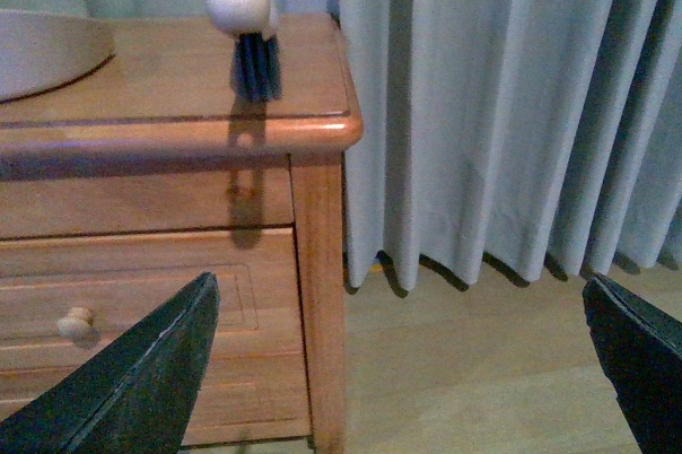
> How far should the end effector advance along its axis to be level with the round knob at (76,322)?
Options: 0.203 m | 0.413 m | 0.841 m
0.203 m
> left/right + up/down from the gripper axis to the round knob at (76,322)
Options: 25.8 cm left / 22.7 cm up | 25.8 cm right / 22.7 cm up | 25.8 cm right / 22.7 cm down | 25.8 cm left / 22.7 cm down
25.8 cm left / 22.7 cm down
